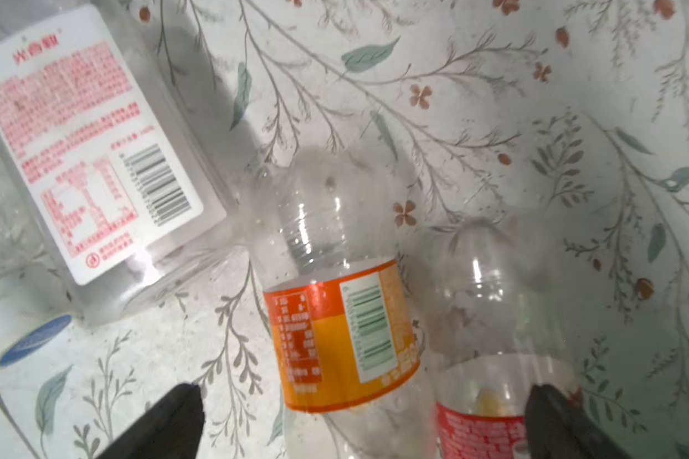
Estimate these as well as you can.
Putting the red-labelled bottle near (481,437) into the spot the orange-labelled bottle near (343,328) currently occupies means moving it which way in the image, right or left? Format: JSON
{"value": "left"}
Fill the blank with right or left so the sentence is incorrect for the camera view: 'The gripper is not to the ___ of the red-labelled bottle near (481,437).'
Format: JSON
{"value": "left"}
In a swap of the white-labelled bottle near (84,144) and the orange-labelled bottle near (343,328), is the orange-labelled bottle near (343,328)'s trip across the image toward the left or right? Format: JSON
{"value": "left"}
